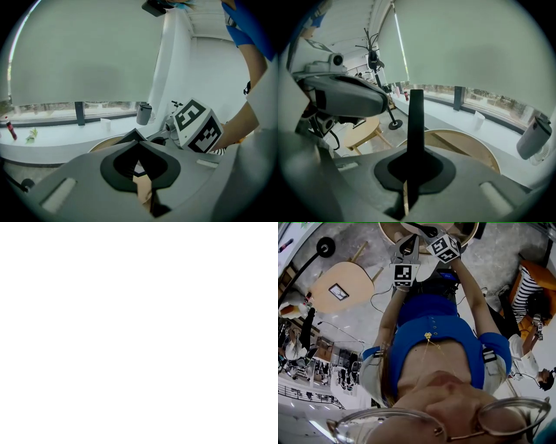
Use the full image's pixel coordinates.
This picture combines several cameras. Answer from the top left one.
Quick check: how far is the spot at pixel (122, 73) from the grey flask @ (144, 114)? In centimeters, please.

60cm

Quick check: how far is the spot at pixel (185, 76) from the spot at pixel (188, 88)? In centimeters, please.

34cm

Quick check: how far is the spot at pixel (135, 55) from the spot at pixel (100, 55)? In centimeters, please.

42cm

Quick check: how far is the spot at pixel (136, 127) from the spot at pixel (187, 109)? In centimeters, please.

81cm

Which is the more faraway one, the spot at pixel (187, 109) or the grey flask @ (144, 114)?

The grey flask @ (144, 114)

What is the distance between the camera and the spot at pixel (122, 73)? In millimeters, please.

668mm

